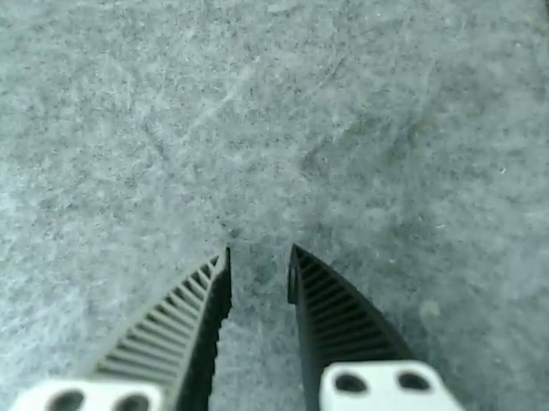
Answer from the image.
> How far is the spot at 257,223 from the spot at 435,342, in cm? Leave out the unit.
7.7
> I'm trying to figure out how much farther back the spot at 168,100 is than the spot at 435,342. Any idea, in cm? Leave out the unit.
3.0
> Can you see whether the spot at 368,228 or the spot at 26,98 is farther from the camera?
spot at 26,98
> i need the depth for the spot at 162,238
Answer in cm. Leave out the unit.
15.3
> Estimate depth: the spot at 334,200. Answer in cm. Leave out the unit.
14.9
